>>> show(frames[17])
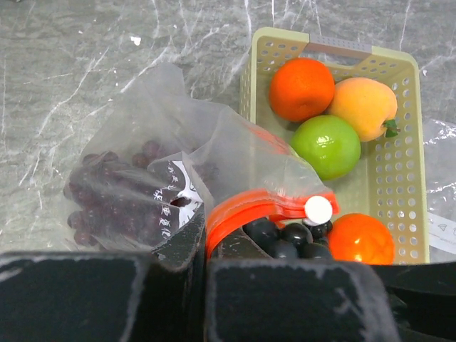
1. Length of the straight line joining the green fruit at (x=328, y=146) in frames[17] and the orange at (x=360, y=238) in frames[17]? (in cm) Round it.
12
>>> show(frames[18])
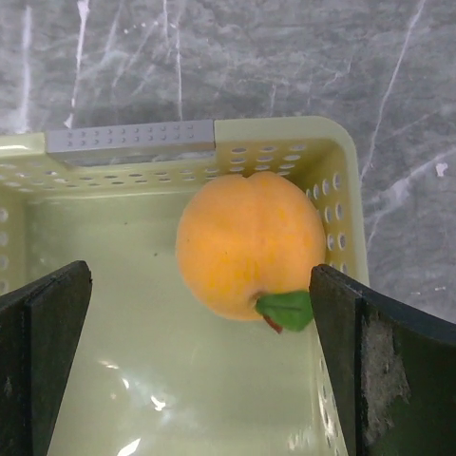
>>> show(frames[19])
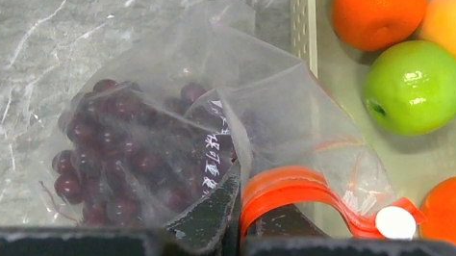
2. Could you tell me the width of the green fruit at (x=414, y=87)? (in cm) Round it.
8
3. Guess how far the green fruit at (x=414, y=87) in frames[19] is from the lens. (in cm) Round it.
29
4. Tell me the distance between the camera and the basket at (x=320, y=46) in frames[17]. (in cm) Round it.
31
